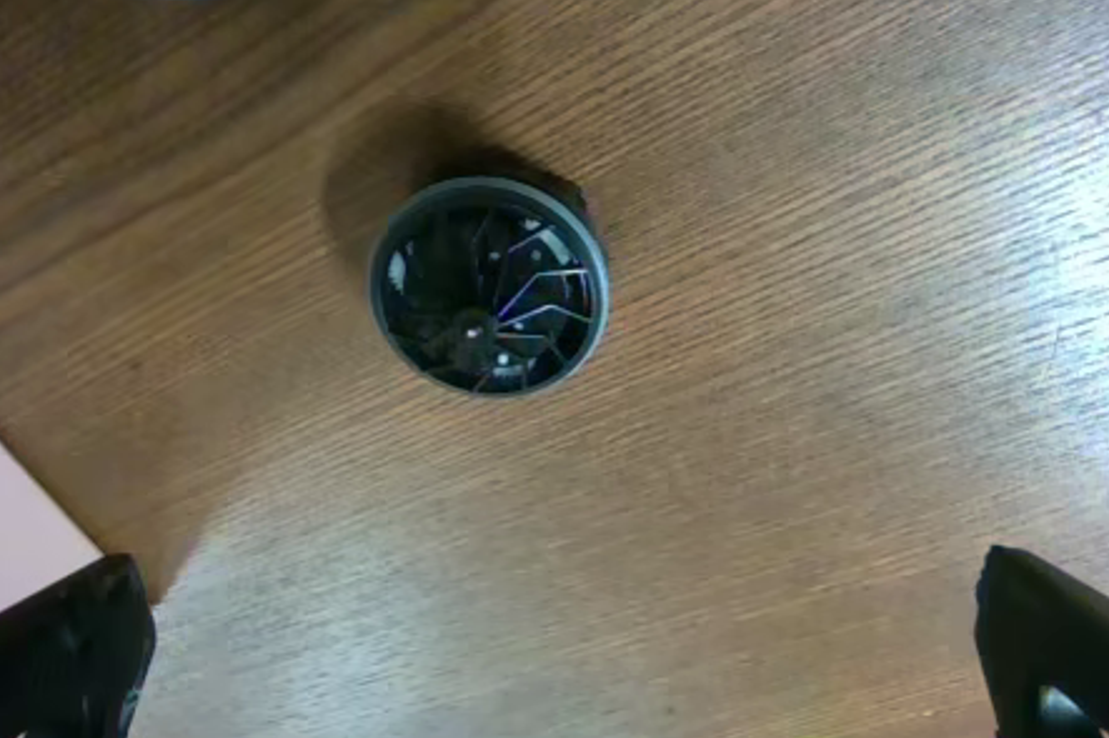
Operator: how far away is the black round disc toy at column 489, row 276 from the camera in this shot
Robot: Roughly 0.170 m
Operator: How wide is the black round disc toy at column 489, row 276 from the gripper's point of view?
Robot: Roughly 0.051 m
